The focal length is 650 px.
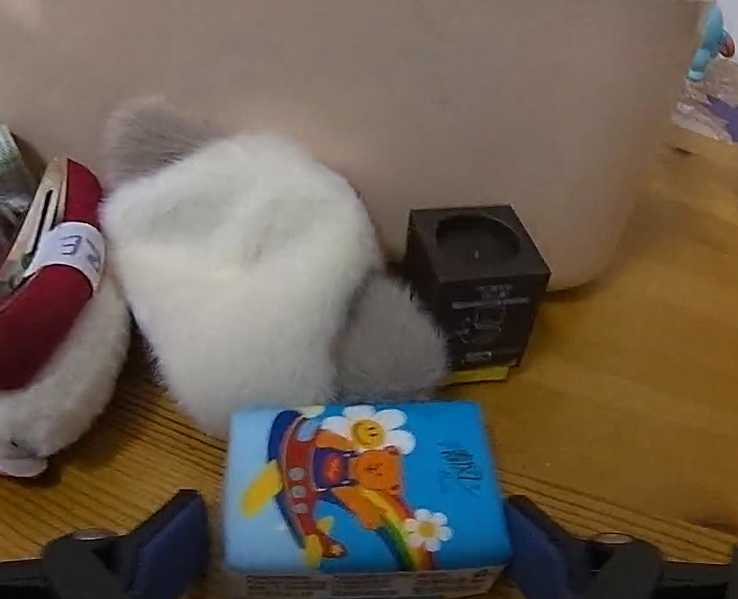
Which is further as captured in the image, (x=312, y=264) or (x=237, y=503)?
(x=312, y=264)

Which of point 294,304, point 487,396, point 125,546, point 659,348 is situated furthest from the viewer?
point 659,348

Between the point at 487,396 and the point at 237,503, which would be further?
the point at 487,396

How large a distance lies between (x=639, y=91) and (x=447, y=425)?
105 mm

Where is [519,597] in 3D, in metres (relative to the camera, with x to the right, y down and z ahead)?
(0.038, 0.074, 0.149)

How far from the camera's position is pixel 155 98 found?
0.198 m

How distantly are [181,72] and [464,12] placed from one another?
88 millimetres

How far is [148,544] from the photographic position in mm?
103

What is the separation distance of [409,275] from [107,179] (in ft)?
0.401

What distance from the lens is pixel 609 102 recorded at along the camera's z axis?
16.6 centimetres

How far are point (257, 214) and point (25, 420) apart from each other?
8.2 centimetres

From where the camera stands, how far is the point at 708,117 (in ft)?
1.250

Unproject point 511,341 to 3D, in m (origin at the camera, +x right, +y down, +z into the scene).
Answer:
(0.042, 0.012, 0.190)

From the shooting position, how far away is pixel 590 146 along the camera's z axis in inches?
6.95

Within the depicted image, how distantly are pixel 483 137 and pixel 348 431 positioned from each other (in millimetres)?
93

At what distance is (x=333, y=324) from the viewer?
0.162 m

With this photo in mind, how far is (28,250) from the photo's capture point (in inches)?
7.33

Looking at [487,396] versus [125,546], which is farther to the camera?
[487,396]

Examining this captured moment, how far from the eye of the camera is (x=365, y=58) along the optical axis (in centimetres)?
17.1

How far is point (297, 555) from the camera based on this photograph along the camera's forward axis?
0.119 m

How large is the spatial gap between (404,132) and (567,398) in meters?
0.096

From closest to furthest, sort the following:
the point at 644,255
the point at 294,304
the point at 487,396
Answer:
the point at 294,304 < the point at 487,396 < the point at 644,255

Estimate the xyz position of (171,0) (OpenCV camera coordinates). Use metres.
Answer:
(-0.056, -0.087, 0.169)
